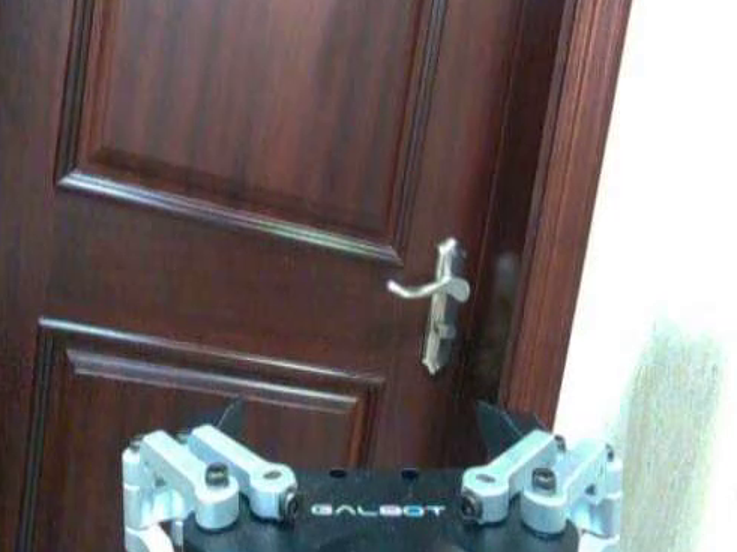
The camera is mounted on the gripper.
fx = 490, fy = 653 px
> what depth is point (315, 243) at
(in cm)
67.2 cm.
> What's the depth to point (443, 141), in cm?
70.1 cm.
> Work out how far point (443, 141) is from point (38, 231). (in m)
0.536 m.
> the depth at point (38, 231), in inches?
23.0 in.
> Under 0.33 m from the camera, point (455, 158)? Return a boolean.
False
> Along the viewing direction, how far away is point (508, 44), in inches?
27.7 in.
